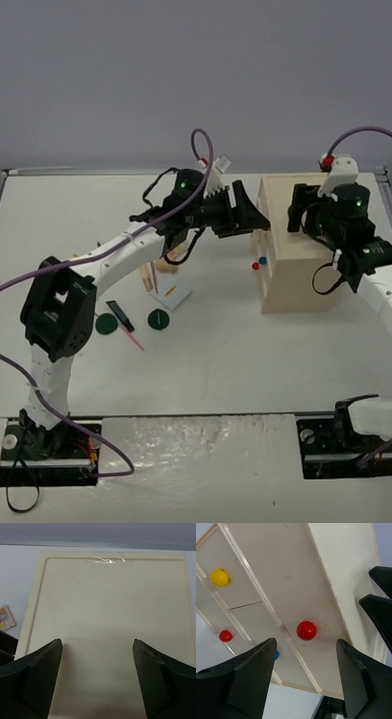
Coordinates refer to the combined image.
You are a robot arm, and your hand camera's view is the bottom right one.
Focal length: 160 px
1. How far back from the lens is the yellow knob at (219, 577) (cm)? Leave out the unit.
16.0
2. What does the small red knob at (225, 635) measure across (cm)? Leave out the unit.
1.9
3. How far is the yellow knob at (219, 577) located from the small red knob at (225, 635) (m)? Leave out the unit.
0.106
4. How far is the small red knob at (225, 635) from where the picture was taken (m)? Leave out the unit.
0.237
